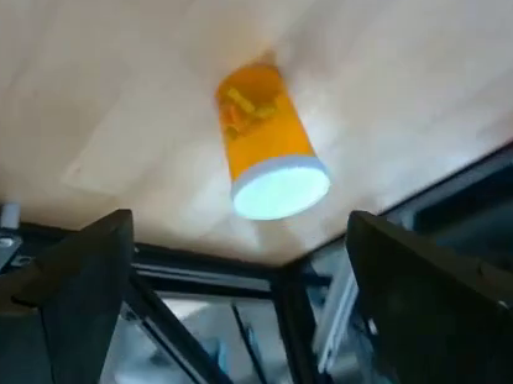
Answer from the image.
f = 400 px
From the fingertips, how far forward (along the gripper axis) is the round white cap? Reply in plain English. 0.067 metres or so.
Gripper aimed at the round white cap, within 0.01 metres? no
